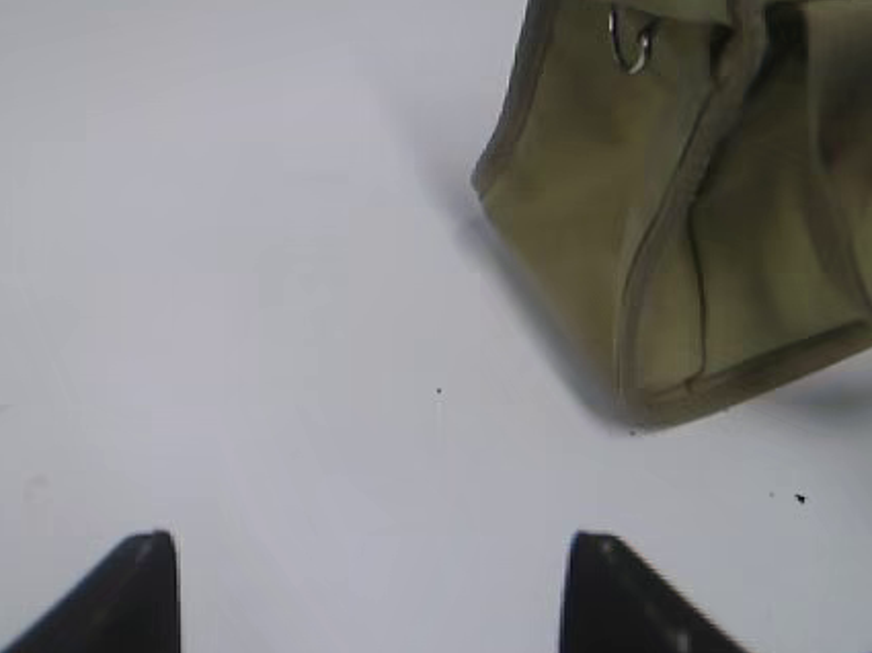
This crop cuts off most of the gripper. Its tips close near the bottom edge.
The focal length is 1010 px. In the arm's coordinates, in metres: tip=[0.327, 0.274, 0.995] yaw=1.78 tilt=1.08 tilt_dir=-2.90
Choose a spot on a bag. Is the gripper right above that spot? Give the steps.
Bag: at (739, 171)
Spot straight below the gripper: below the picture
Gap right in the picture ≈ 0.120 m
Gap up in the picture ≈ 0.216 m
Picture right, in the arm's axes = (cos(yaw), sin(yaw)) = (cos(1.78), sin(1.78)) = (-0.208, 0.978)
Picture up, in the arm's axes = (-sin(yaw), cos(yaw)) = (-0.978, -0.208)
Move = gap right * picture right + gap up * picture up = 0.120 * (-0.208, 0.978) + 0.216 * (-0.978, -0.208) = (-0.236, 0.072) m
New position = tip + move = (0.327, 0.274) + (-0.236, 0.072) = (0.091, 0.346) m
Distance to move = sqrt((-0.236)^2 + 0.072^2) = 0.247 m
Lined up (within 0.02 m)? 0.247 >= 0.02, so no
